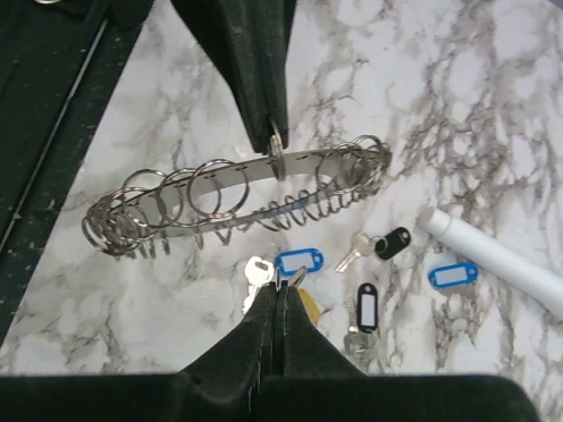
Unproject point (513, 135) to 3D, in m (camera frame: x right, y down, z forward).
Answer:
(0.291, -0.094, 0.550)

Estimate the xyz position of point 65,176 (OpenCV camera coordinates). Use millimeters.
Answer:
(-177, -28, 373)

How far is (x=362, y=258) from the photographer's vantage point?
0.438 m

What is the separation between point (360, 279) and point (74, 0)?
0.358 m

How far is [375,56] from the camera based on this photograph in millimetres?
504

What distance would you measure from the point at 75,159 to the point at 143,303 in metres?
0.134

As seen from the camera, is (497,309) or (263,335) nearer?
(263,335)

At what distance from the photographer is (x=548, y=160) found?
56.3 centimetres

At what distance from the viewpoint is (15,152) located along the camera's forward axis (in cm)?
35.8

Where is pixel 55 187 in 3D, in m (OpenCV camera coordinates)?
(-0.183, -0.018, 0.366)

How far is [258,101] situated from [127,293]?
0.267 meters

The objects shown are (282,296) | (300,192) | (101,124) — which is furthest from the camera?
(300,192)

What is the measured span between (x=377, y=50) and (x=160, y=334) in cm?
37.8

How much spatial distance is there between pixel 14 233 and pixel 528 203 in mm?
541

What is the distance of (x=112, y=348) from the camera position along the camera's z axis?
0.345m

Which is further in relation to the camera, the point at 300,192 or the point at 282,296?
the point at 300,192

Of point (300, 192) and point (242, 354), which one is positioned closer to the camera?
point (242, 354)

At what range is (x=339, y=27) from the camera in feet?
1.627

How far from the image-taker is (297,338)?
3.83 inches

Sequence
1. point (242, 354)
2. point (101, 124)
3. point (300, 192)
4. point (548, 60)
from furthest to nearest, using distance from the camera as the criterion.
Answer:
point (548, 60) > point (300, 192) > point (101, 124) > point (242, 354)

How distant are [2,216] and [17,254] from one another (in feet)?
0.104

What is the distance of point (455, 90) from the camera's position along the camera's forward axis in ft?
1.751

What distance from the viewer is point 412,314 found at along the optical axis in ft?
1.448
